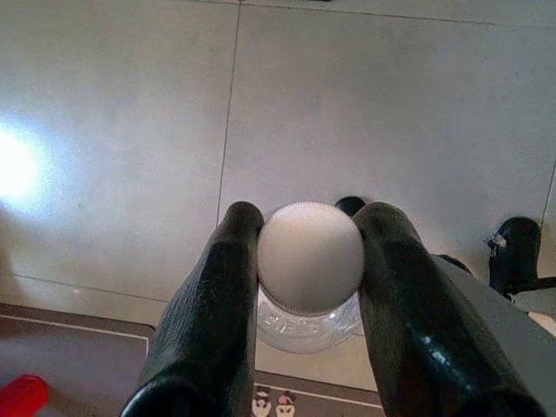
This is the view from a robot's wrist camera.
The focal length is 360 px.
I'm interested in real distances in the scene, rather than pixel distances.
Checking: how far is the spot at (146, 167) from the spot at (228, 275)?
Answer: Approximately 678 mm.
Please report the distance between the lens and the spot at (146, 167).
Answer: Approximately 689 mm.
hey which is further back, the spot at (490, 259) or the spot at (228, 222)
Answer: The spot at (490, 259).
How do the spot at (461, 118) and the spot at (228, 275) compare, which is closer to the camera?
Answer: The spot at (228, 275).
